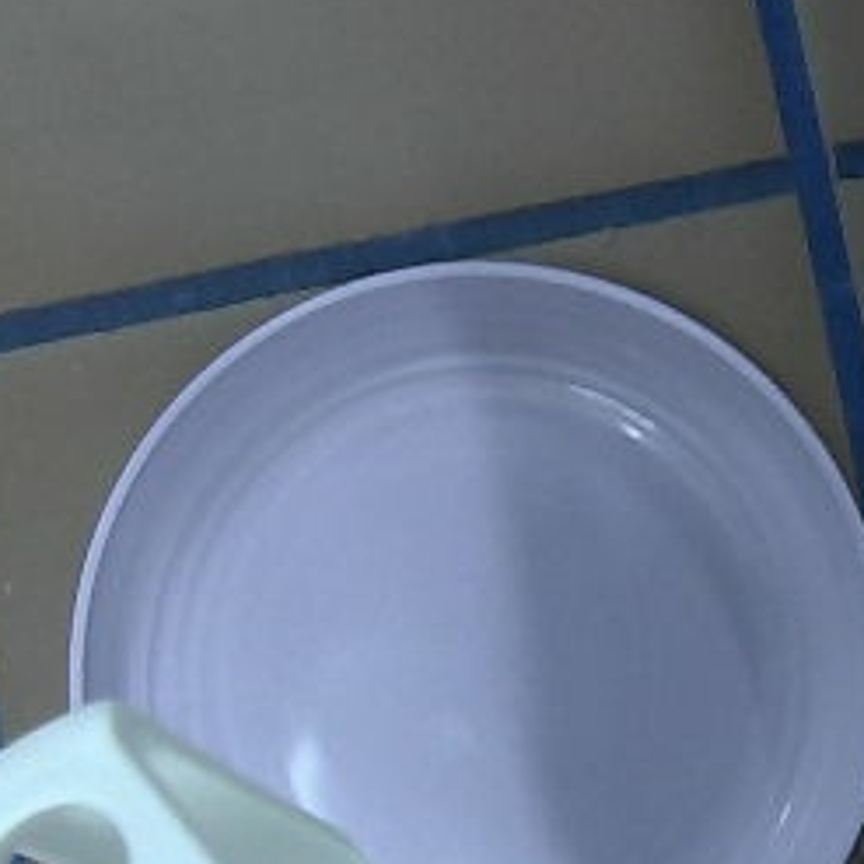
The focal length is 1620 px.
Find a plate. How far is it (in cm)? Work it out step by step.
Position in the image: (508, 592)
Edge pixels: (189, 382), (858, 828)
Apparent size = √((858 − 189)² + (828 − 382)²) = 804 px
Physical size ≈ 19.7 cm
Depth = focal length × physical size ÷ apparent size = 1620 × 19.7 ÷ 804 = 39.7 cm
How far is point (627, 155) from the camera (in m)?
0.421
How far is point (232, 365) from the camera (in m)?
0.398
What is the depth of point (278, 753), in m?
0.411
